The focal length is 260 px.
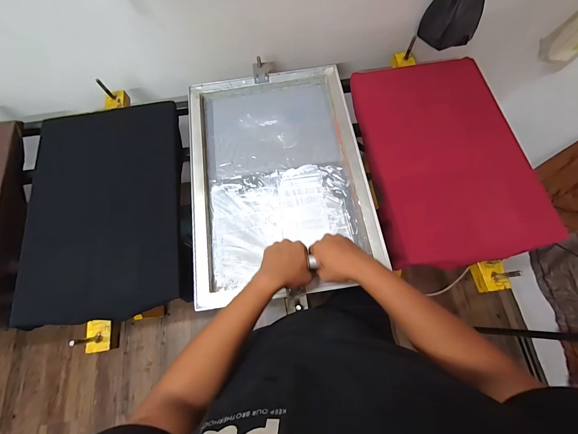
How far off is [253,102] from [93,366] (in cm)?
155.9

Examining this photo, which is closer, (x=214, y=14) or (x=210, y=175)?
(x=210, y=175)

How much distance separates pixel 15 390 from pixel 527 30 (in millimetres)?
2854

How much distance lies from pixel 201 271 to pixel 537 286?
155.7 cm

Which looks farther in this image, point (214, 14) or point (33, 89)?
point (33, 89)

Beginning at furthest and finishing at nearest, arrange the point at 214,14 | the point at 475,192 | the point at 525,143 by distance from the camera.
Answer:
the point at 525,143 > the point at 214,14 > the point at 475,192

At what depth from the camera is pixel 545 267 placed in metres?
1.195

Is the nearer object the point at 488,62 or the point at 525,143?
the point at 488,62

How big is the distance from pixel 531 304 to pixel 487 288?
1.025m

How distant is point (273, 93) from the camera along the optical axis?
81.4 cm

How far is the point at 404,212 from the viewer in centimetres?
67.8

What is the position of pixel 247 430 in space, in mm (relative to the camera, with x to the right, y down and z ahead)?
(-35, 182, 220)

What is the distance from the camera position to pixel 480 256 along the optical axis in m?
0.656

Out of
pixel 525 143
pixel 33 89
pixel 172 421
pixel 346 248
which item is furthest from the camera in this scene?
pixel 525 143

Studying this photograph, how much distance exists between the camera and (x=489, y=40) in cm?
104.3

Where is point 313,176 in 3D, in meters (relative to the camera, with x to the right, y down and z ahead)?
(0.069, -0.112, 0.720)

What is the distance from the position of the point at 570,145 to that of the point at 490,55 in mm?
478

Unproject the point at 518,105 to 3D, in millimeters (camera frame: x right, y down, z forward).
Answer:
(1131, -551, 1280)

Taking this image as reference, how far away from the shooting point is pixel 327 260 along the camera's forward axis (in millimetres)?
493

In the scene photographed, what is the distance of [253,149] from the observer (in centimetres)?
75.9

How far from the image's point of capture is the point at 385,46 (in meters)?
0.942

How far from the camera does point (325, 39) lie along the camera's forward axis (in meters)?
0.964

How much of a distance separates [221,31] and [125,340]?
1.536 m
